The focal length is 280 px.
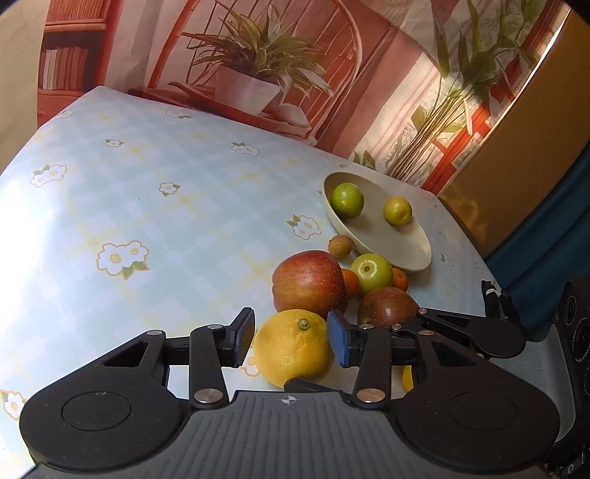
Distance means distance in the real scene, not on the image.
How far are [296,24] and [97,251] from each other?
0.530 metres

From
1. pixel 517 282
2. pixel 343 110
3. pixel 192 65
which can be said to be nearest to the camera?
pixel 192 65

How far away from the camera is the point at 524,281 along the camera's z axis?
0.657 metres

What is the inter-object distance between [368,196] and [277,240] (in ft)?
0.737

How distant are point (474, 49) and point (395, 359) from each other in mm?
807

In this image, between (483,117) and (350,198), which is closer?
(350,198)

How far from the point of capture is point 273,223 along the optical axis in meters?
0.313

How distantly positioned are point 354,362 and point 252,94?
0.574 m

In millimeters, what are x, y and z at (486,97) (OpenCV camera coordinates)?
(584, -450, 567)

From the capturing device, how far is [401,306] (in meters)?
0.223

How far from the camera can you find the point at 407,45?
18.12 inches

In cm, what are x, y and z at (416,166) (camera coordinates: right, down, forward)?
(38.5, -25.3, 75.0)

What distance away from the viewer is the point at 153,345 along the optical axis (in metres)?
0.083

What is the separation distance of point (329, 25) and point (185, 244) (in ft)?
1.693

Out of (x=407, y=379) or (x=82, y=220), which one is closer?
(x=82, y=220)

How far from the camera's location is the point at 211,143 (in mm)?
371

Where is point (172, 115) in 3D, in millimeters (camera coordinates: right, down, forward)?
(-190, -219, 383)

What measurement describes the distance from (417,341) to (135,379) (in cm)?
9.4

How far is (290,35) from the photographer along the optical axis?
17.02 inches

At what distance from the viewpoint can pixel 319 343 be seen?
149 mm

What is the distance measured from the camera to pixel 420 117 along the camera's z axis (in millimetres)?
627

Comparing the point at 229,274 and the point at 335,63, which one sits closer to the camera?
the point at 229,274

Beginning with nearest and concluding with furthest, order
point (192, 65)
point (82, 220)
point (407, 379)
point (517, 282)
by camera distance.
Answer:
point (82, 220)
point (407, 379)
point (192, 65)
point (517, 282)
